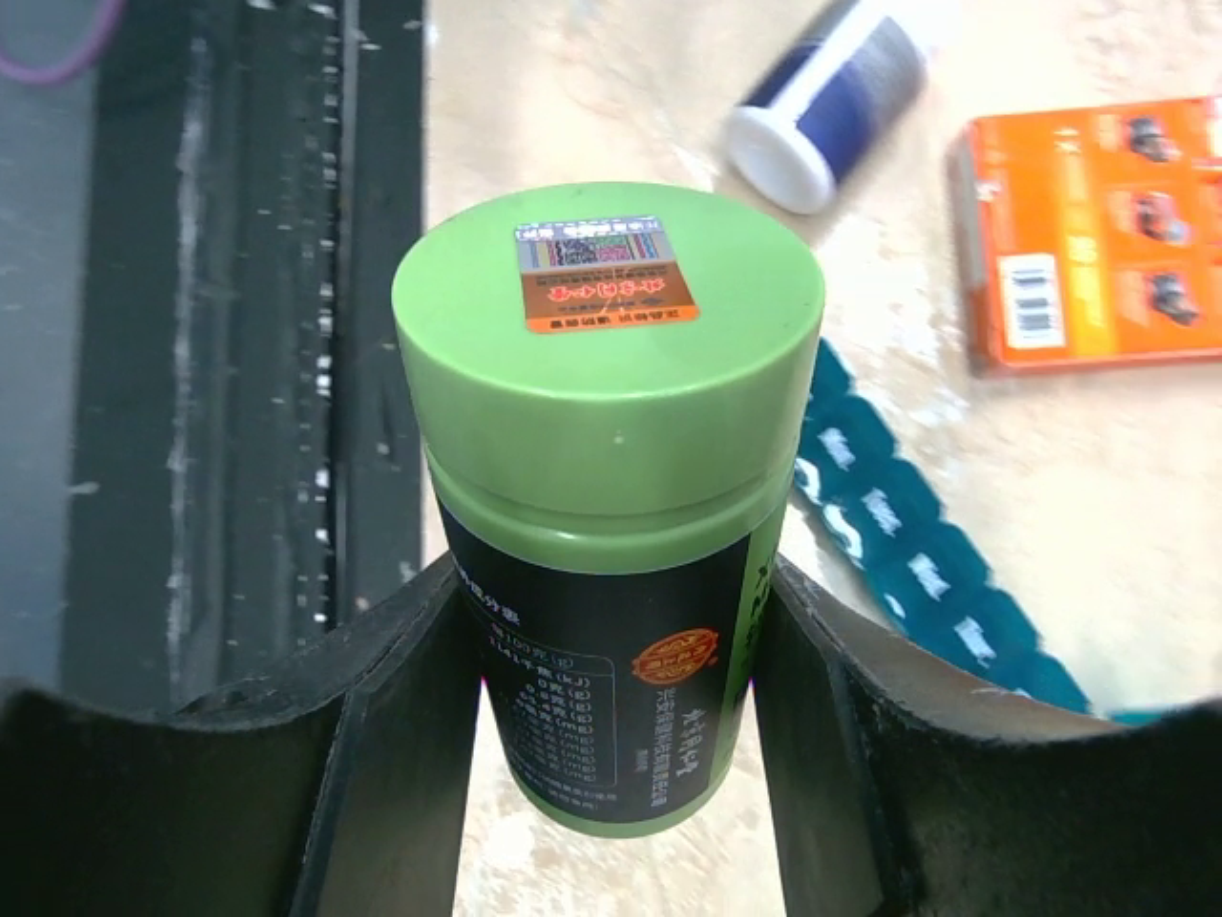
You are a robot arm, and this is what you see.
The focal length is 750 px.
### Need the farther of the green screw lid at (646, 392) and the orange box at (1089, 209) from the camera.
The orange box.

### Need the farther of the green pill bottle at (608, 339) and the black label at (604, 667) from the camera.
The black label.

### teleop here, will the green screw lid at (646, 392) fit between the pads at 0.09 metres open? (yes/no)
Yes.

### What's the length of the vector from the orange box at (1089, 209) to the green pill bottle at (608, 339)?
28.5 centimetres.

